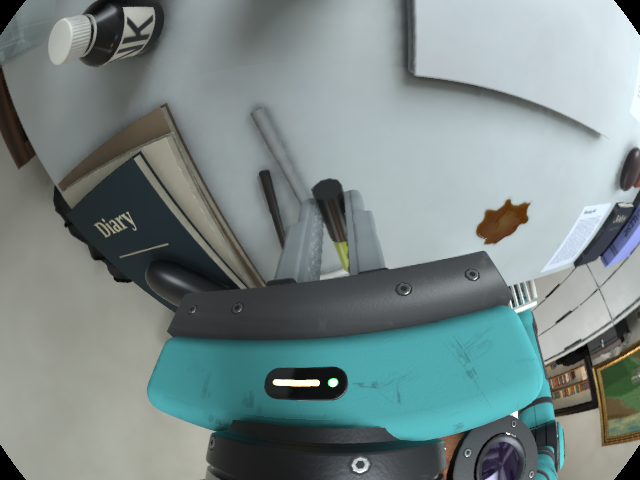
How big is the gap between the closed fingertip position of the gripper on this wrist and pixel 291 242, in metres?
0.051

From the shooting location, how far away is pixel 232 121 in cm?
16.4

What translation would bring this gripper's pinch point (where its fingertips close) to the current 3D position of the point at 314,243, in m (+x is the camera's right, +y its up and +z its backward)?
(-0.012, -0.024, 0.036)

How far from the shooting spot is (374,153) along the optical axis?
7.44 inches

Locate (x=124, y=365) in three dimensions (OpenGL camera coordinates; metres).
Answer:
(-0.763, -0.490, -0.563)

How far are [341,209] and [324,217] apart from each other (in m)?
0.013

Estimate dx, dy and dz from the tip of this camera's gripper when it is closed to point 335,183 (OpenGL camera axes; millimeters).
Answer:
(0, 12, 17)

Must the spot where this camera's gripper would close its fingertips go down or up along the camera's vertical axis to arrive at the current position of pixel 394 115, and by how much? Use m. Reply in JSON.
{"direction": "up", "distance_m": 0.080}

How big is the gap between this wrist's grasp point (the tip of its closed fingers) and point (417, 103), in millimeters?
113

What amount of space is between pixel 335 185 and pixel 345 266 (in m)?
0.092

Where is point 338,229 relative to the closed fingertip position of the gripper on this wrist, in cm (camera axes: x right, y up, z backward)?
(0.3, -1.5, -0.2)

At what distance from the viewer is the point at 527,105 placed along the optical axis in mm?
128

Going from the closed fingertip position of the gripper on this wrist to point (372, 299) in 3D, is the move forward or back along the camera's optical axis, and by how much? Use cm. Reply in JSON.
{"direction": "back", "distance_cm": 9.3}

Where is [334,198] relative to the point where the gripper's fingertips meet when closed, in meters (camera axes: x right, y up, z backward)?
(-0.001, 0.002, 0.023)

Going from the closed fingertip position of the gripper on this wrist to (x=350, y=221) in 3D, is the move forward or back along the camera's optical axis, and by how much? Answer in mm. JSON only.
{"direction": "back", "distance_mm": 37}

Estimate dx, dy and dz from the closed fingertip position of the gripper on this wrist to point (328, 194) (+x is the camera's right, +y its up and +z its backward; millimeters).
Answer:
(-4, 4, 20)

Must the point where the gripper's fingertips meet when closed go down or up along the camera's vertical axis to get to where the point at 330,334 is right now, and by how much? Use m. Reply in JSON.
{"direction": "down", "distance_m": 0.045}

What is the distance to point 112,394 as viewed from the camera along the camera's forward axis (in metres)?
0.451

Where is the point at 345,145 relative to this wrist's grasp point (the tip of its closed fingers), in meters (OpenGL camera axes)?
(0.013, 0.059, -0.033)

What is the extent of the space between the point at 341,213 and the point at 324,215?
1.1 centimetres
